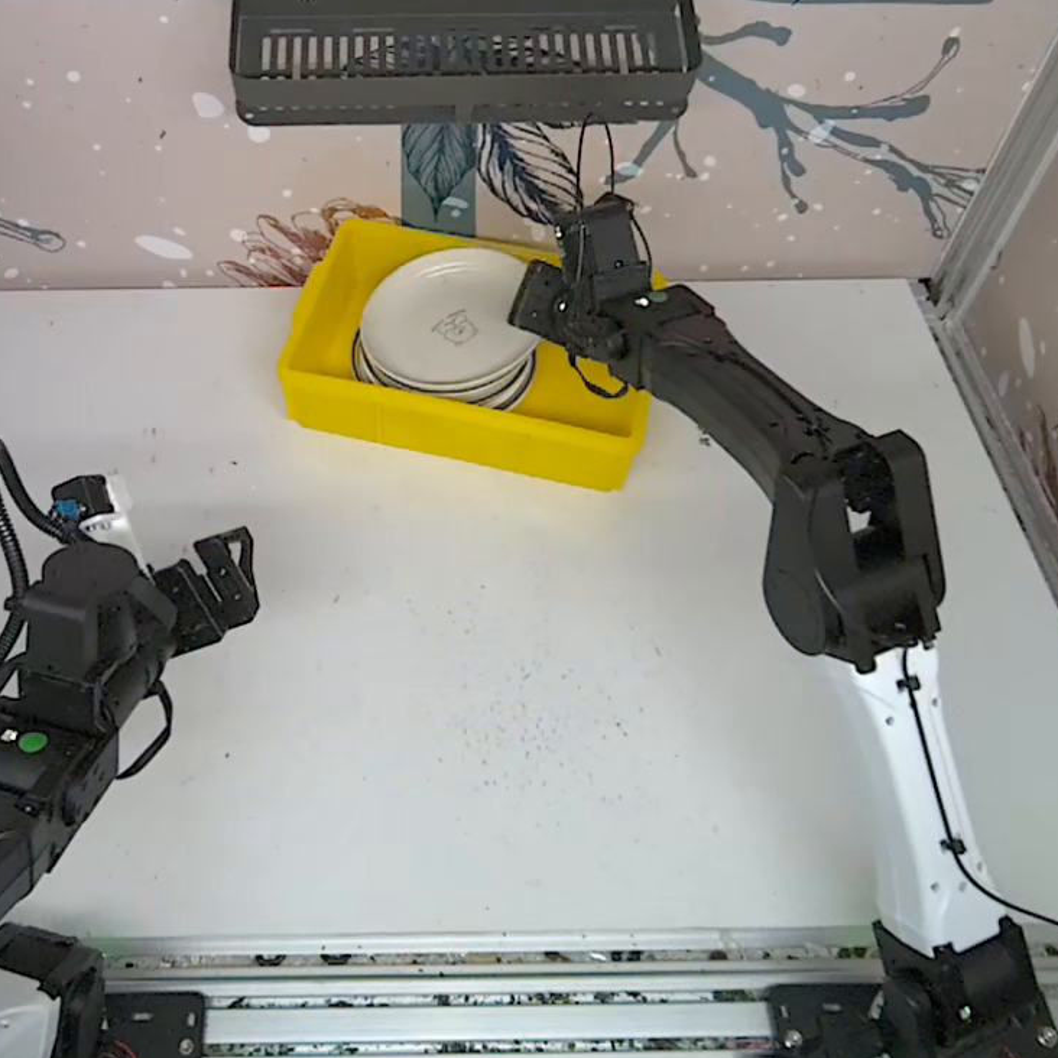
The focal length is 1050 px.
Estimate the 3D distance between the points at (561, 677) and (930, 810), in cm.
33.7
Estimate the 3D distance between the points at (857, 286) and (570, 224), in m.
0.575
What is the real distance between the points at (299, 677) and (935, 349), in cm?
81.2
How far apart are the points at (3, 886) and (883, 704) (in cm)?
51.8
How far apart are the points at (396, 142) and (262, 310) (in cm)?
27.3
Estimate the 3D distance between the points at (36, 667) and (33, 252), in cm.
73.6
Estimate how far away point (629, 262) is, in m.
0.859
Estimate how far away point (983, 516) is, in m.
1.052
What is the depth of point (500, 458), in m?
1.101
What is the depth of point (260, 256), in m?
1.265
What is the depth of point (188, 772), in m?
0.887
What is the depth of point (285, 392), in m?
1.078
